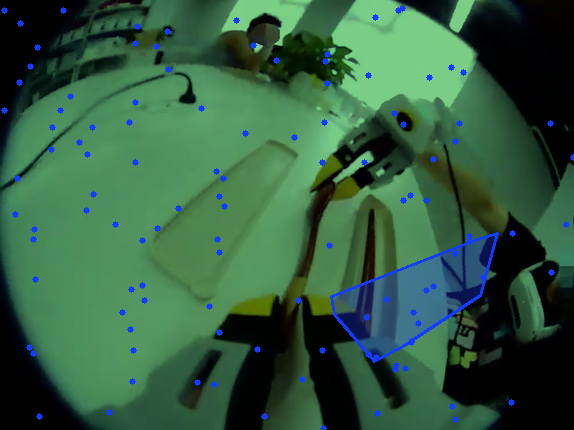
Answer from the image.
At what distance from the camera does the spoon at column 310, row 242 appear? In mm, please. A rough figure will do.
167
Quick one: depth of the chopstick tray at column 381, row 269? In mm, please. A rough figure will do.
186
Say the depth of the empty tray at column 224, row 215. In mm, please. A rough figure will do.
151
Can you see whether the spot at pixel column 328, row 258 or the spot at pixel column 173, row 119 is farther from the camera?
spot at pixel column 173, row 119
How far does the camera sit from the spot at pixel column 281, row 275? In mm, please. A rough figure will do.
137
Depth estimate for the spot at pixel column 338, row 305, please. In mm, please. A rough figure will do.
87
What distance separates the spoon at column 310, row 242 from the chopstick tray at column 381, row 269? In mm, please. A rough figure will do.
93
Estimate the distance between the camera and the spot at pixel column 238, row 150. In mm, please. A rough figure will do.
229
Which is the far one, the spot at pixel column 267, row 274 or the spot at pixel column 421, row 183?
spot at pixel column 421, row 183
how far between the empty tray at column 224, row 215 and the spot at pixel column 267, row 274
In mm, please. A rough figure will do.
61
